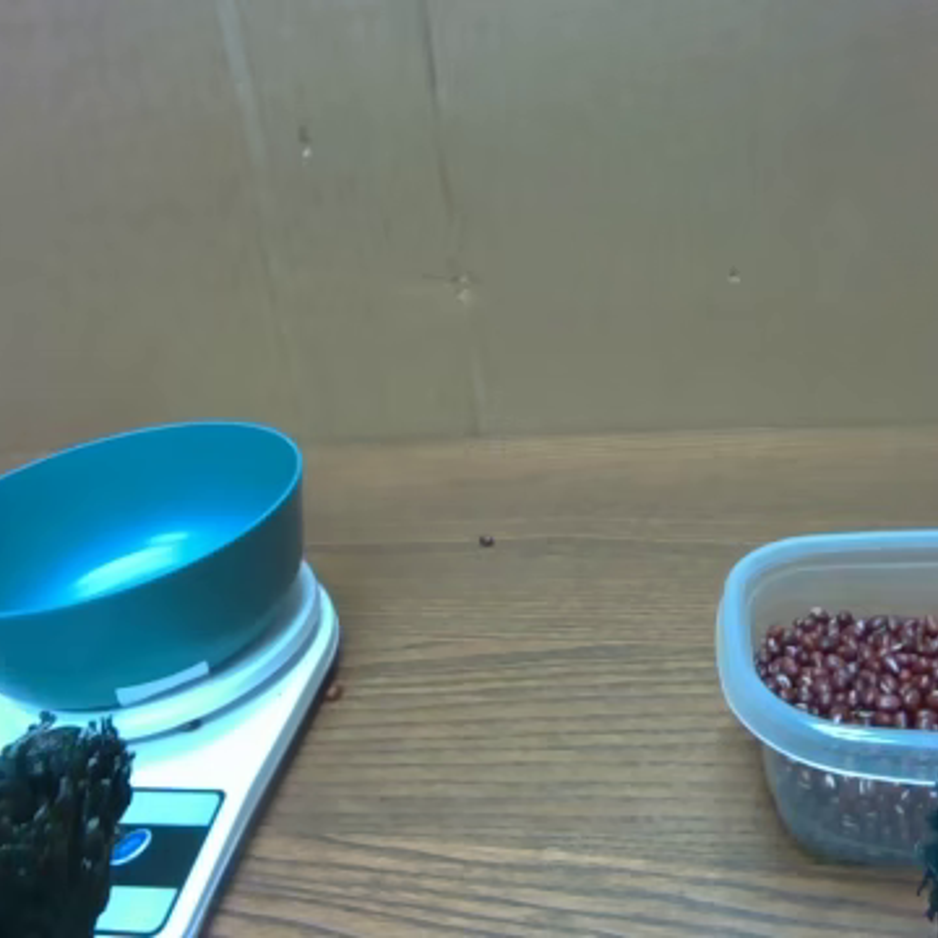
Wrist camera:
How far must you still advance to be level with the round deep blue bowl at (x=126, y=595), in m?
about 0.183 metres
i need the depth for the white scale at (x=209, y=733)
[m]
about 0.345 metres
State the lateral offset of the white scale at (x=209, y=733) with respect to the gripper tips. [m]
0.137 metres left
